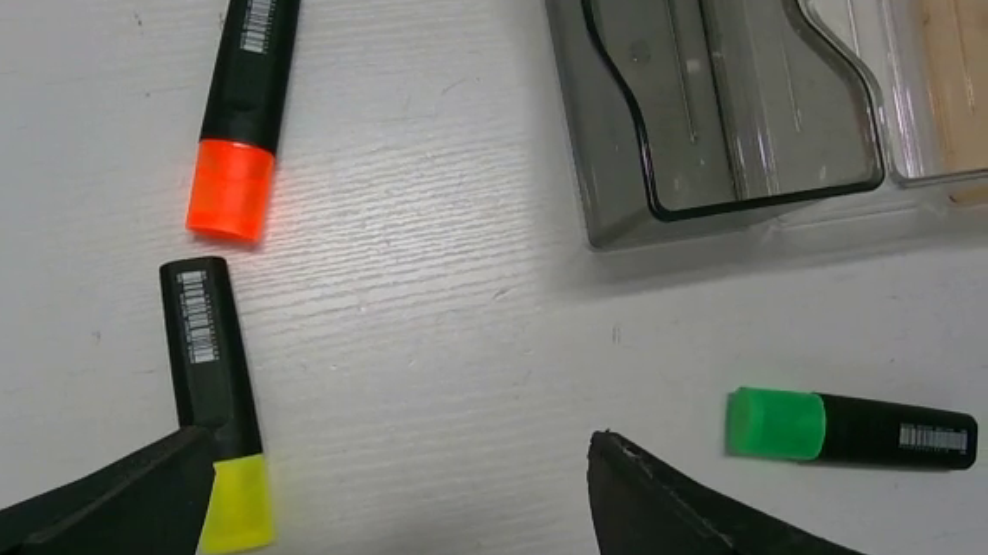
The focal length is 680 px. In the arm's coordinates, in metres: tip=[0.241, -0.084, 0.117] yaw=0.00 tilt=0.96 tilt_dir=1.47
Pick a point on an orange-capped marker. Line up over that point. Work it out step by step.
Orange-capped marker: at (241, 104)
Where the gripper would land: (367, 431)
Offset right in the picture ≈ -0.047 m
Offset up in the picture ≈ 0.116 m
Picture right, in the arm's axes = (cos(yaw), sin(yaw)) = (cos(0.00), sin(0.00)) = (1.000, 0.000)
Picture up, in the arm's axes = (-sin(yaw), cos(yaw)) = (0.000, 1.000)
Move = offset right × picture right + offset up × picture up = -0.047 × (1.000, 0.000) + 0.116 × (0.000, 1.000) = (-0.047, 0.116) m
New position = tip + move = (0.241, -0.084) + (-0.047, 0.116) = (0.194, 0.032) m
Distance to move = √((-0.047)² + 0.116²) = 0.125 m
Lined up to begin with (within 0.02 m)? 0.125 ≥ 0.02, so no
